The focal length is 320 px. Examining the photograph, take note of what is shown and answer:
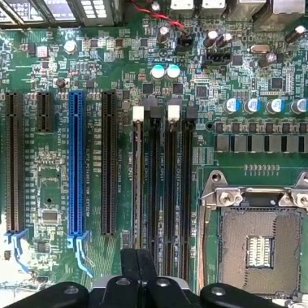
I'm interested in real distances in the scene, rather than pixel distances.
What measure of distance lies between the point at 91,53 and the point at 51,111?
45 millimetres

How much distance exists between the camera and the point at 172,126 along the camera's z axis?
0.646 ft

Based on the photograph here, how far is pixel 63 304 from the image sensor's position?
0.093 metres

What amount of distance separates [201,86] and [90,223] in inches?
4.43

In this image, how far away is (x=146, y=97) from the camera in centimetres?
20.4

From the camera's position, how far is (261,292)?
0.210 metres

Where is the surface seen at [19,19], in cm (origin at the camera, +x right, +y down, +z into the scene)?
(-8.3, -8.3, 18.8)

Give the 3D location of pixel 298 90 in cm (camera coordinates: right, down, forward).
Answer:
(8.8, -3.9, 21.0)

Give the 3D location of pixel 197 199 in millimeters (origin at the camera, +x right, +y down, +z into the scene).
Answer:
(27, 29, 208)

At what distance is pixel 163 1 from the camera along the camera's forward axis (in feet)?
0.643

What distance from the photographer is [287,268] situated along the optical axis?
0.211 meters

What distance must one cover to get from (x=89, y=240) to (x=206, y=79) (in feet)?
0.417

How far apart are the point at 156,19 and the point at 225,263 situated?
16.1 cm

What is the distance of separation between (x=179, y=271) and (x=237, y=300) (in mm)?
109

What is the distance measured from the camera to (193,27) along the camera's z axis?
8.02 inches

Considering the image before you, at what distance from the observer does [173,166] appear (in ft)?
0.669

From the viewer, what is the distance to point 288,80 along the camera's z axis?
8.24 inches

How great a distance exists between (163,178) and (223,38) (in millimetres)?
91
